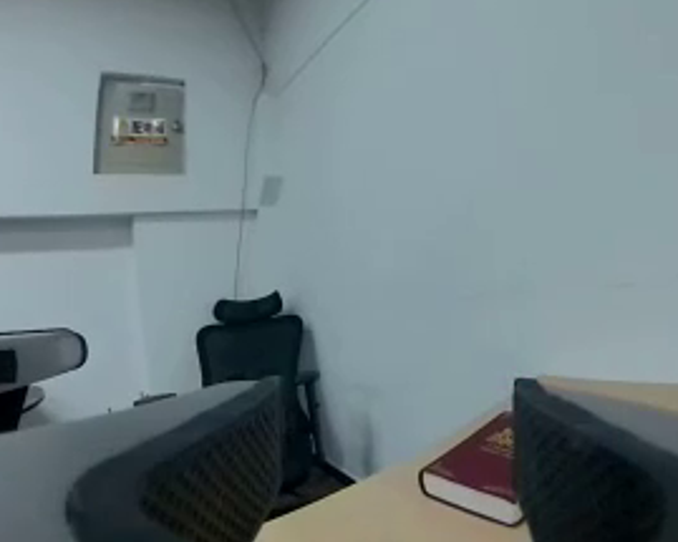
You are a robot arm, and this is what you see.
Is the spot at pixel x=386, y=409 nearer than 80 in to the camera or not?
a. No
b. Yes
b.
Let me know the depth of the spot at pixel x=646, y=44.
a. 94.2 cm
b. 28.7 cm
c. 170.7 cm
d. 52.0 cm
d.
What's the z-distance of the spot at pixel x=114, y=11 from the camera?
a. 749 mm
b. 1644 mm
b.
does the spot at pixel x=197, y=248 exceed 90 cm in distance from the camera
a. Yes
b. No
a.
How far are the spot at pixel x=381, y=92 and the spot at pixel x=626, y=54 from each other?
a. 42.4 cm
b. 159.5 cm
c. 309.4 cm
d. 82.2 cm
d.
